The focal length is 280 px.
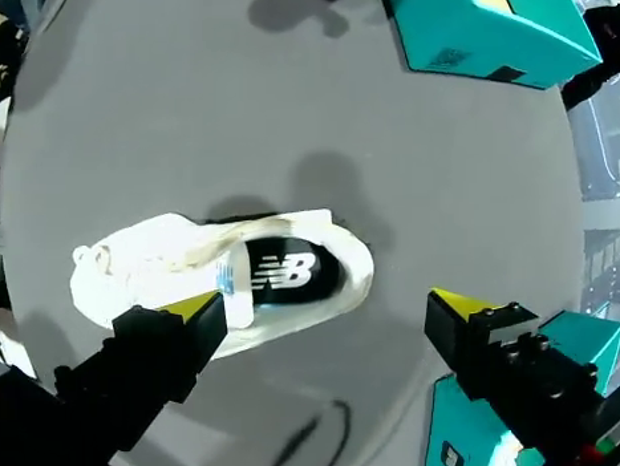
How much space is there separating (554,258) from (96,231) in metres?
0.635

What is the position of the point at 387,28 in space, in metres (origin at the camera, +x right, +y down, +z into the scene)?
(0.096, -0.256, 0.278)

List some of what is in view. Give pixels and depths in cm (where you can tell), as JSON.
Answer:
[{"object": "shoe", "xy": [181, 274]}, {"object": "dark insole", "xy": [283, 274], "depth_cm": 23.9}]

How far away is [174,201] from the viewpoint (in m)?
0.263

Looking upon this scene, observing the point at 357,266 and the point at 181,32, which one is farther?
the point at 181,32

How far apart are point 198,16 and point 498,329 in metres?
0.396

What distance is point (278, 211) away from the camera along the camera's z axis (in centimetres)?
27.5

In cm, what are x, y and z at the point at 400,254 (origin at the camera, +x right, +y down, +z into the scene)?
(9.6, 2.4, 29.2)

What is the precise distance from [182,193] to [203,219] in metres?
0.035

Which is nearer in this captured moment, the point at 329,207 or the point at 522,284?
the point at 329,207

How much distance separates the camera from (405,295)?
0.968ft

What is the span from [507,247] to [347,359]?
0.824ft

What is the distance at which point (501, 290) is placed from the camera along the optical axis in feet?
1.024

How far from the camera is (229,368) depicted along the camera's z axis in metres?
0.277

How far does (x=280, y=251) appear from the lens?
0.238m

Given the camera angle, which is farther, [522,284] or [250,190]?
[522,284]

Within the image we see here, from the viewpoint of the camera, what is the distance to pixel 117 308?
0.184 meters

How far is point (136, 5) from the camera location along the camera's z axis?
236 mm
